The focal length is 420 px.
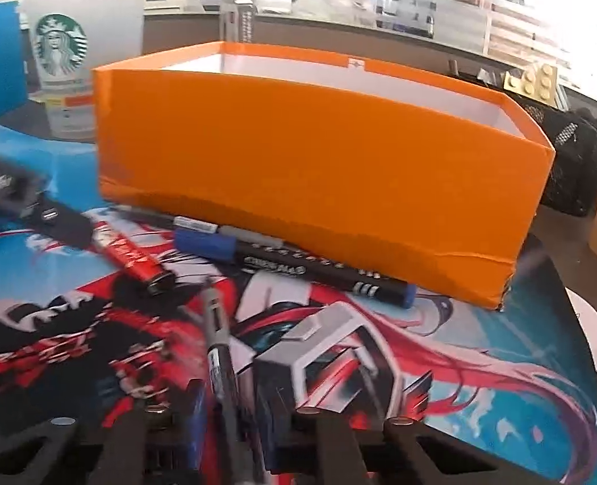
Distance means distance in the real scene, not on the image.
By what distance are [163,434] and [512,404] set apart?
6.74 inches

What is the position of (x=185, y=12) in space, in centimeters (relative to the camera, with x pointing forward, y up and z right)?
(56.7, 35.8, -15.6)

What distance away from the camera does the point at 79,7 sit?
1.121 ft

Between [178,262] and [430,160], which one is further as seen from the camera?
[178,262]

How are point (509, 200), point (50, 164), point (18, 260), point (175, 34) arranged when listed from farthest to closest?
point (175, 34) > point (50, 164) > point (18, 260) > point (509, 200)

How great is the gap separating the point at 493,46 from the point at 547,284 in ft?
4.135

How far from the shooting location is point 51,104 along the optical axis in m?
0.409

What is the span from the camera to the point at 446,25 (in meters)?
1.239

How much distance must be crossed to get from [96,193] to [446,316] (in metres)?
0.270

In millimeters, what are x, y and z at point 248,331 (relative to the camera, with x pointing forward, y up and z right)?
(203, -43, -24)

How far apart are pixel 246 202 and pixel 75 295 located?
0.372ft

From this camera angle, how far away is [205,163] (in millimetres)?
251

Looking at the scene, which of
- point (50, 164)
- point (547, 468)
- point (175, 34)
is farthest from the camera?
point (175, 34)

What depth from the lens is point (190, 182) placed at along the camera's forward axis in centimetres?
26.0

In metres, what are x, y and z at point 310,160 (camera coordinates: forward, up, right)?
(0.229, 0.045, 0.007)

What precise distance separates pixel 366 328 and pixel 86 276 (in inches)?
6.28

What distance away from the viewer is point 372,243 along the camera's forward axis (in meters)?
0.240

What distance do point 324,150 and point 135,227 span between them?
0.138 metres

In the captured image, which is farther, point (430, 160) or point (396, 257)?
point (396, 257)

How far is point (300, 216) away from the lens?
24.6cm

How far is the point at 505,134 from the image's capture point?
19.0 cm

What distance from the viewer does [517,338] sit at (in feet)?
0.724

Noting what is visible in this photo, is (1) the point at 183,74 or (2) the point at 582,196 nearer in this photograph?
(1) the point at 183,74
